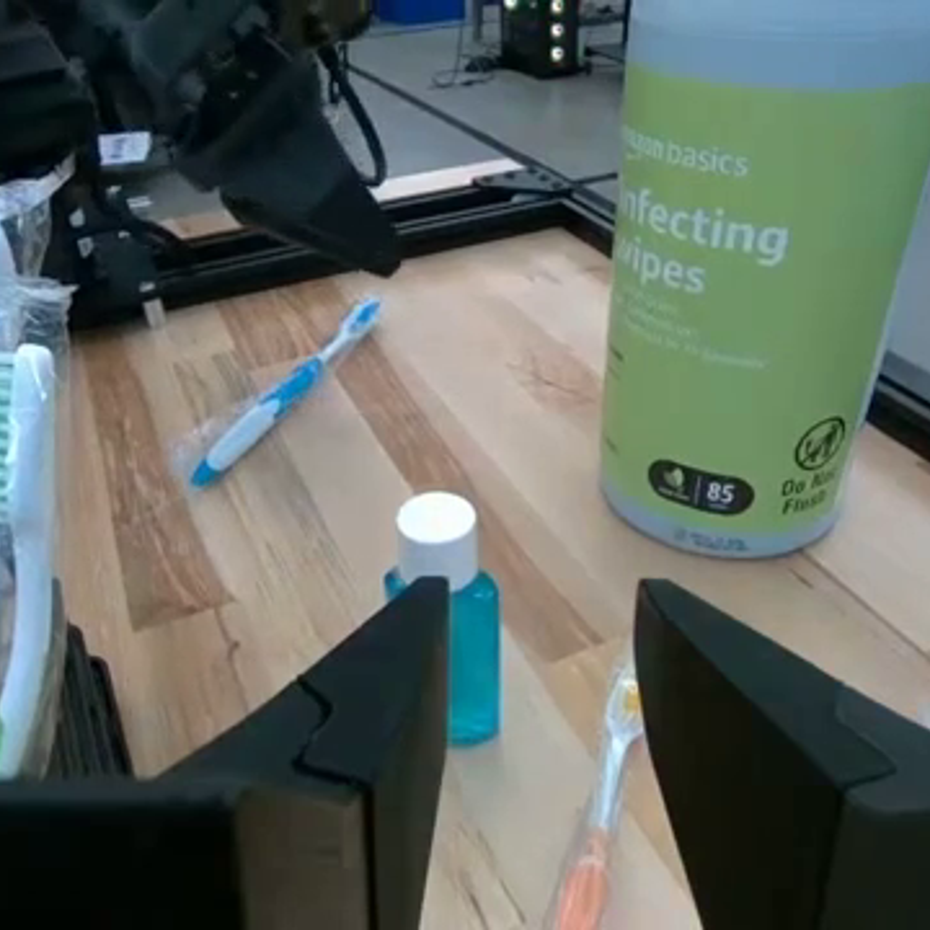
Answer with one object name: which is closer to the gripper's fingertips, the blue-bristled toothbrush at (293, 388) or the small blue bottle at (437, 520)?
=> small blue bottle
which direction does the pale green wipes canister at (786, 91) need to go to line up with the gripper, right or left as seen in the picture?
=> left
What depth direction, closer to the camera or farther from it, takes the pale green wipes canister at (786, 91) to the blue-bristled toothbrush at (293, 388)?
=> farther
